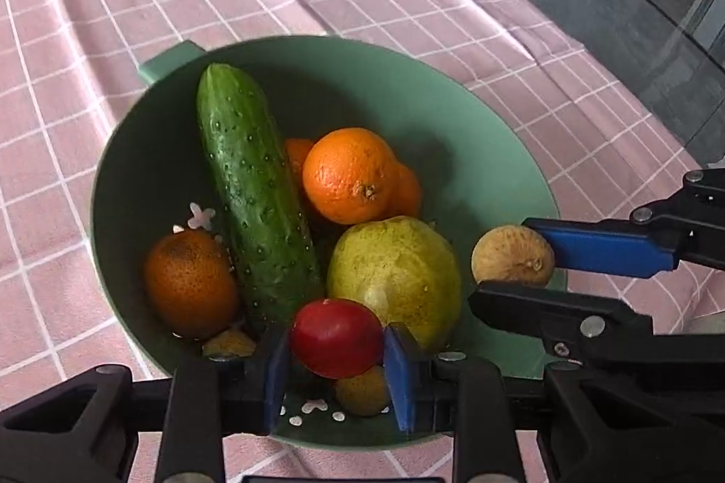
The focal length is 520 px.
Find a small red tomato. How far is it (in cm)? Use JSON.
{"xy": [334, 336], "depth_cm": 14.6}
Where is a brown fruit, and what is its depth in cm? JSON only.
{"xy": [187, 270], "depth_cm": 20.1}
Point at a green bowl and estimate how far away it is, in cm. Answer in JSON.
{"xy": [480, 179], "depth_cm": 26.1}
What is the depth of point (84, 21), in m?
0.339
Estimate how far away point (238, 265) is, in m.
0.216
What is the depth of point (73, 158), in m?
0.274
